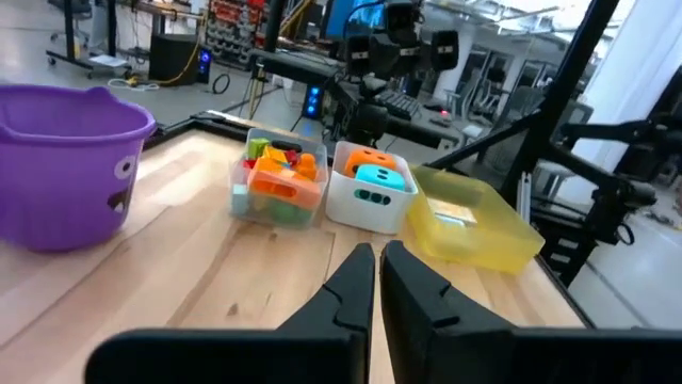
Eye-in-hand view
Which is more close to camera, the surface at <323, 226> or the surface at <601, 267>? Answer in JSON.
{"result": "surface at <323, 226>"}
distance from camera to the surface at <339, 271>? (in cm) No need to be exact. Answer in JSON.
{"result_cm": 8}
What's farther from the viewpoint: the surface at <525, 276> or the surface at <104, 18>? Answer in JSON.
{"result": "surface at <104, 18>"}
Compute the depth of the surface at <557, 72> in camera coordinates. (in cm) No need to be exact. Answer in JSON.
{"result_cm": 68}
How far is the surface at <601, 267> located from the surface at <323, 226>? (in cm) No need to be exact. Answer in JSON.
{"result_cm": 326}
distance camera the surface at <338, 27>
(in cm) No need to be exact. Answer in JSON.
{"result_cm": 104}
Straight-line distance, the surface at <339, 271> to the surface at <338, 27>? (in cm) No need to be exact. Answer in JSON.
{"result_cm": 110}
